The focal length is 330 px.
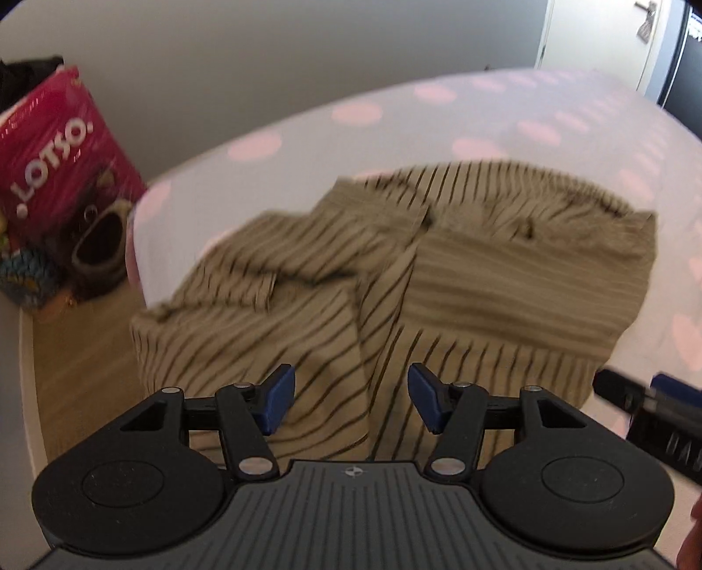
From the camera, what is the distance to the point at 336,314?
0.20 meters

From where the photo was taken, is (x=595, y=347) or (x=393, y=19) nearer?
(x=595, y=347)

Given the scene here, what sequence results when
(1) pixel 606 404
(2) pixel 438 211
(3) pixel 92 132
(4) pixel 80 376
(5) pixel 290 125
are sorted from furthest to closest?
1. (4) pixel 80 376
2. (3) pixel 92 132
3. (5) pixel 290 125
4. (2) pixel 438 211
5. (1) pixel 606 404

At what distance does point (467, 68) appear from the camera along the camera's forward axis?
140.4 centimetres

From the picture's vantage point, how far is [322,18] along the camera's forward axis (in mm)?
870

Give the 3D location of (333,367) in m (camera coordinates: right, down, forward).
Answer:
(-0.011, 0.040, 0.180)

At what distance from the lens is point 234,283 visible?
0.788ft

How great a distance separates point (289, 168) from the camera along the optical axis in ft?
1.10

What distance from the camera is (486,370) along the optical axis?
18.8cm

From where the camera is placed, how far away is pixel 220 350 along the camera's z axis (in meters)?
0.20

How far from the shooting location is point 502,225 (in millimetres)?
253

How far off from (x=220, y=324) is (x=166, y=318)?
0.06 meters

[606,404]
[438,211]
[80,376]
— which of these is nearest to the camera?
[606,404]

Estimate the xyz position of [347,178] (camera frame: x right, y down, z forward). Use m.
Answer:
(-0.005, -0.120, 0.322)

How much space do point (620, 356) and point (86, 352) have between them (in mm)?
1120

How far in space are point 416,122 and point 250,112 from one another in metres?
0.91

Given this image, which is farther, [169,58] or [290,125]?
[169,58]

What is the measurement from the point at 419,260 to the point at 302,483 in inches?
7.21

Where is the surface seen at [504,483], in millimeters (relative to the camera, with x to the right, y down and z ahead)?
(30, 37, 52)

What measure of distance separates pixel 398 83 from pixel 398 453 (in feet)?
5.10

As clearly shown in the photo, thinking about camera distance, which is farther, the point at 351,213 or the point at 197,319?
the point at 351,213

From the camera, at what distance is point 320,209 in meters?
0.28

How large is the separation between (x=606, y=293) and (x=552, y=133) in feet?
1.05
